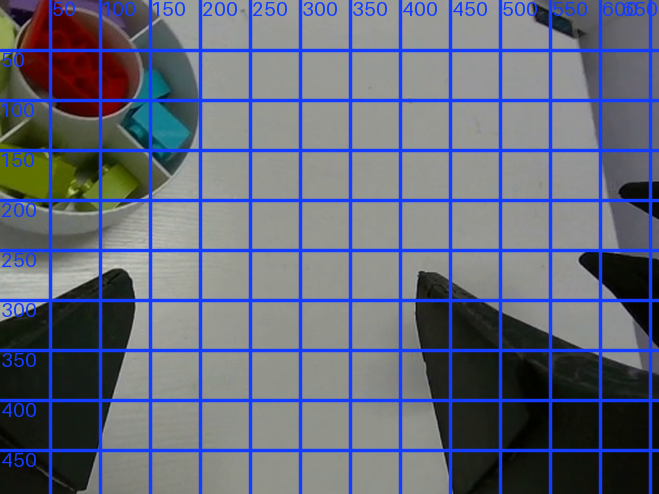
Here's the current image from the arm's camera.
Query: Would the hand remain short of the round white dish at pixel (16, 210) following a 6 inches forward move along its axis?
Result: no
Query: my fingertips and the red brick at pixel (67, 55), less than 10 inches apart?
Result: yes
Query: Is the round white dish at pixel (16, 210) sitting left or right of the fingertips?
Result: left
